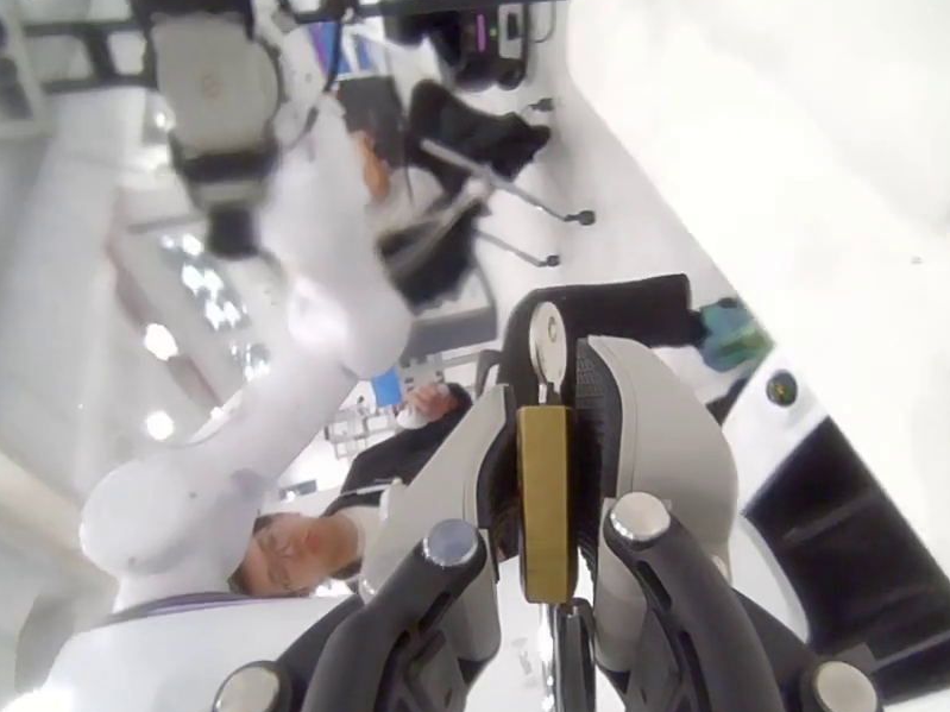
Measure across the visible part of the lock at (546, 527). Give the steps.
Real size ~ 3.4 cm
Edges: (543, 404), (549, 604)
Apparent size = sqrt((549 - 543)**2 + (604 - 404)**2) = 200 px
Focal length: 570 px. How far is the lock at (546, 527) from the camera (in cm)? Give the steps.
Depth = focal length * real size / apparent size = 570 * 3.4 / 200 = 9.7 cm
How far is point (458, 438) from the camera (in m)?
0.105
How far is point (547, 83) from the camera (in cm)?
218.9
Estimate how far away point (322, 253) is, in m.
0.519
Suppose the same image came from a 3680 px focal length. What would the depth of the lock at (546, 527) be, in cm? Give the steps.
Depth = focal length * real size / apparent size = 3680 * 3.4 / 200 = 62.6 cm
